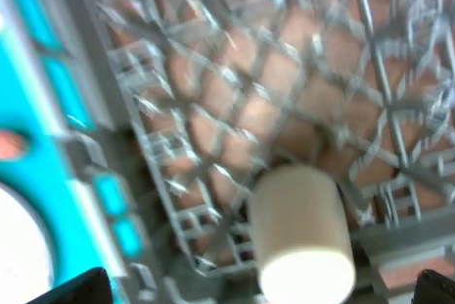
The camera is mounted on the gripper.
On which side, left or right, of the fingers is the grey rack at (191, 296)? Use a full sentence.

To grasp the grey rack at (191, 296), the jaws have to slide left.

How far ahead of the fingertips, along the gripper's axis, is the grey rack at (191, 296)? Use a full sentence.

For the fingertips to be even with the grey rack at (191, 296), the arm must advance 4.7in.

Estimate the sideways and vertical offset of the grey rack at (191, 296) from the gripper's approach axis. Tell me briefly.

You'd move 2.3in to the left and 5.2in down.

